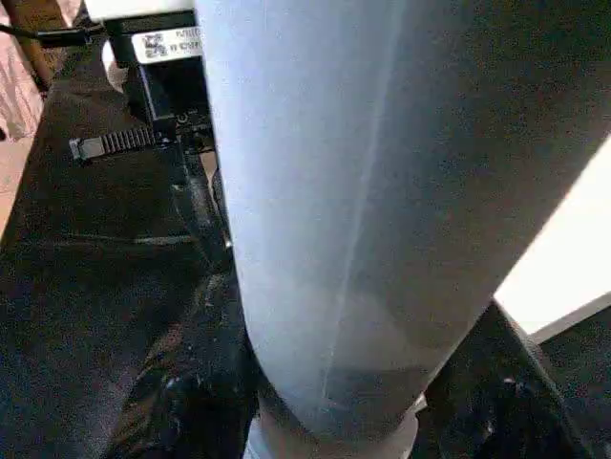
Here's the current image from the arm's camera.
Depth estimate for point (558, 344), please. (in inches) Maybe 8.2 in.
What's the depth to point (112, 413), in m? Roughly 0.166 m.
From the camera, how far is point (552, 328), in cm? Estimated at 21.1 cm.
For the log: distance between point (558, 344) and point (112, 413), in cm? Somewhere around 23.2 cm.
